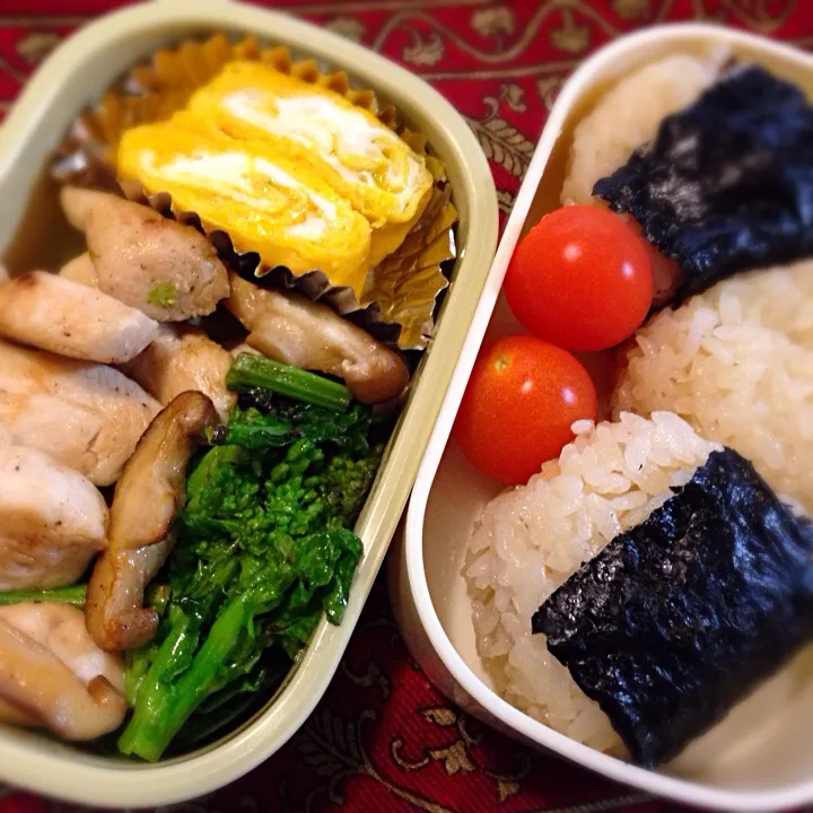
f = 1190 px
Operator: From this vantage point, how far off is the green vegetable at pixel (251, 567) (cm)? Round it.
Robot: 20 cm
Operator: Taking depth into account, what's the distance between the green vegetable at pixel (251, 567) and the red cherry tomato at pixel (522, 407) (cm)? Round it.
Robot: 5 cm
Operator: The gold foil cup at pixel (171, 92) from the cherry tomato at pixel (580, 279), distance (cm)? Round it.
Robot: 9 cm
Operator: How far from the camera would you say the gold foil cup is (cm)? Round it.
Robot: 24 cm
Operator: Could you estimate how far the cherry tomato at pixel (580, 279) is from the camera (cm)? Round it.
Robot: 21 cm
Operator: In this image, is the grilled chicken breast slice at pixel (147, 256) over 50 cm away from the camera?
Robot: no
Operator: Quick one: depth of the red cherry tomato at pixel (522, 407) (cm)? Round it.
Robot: 21 cm
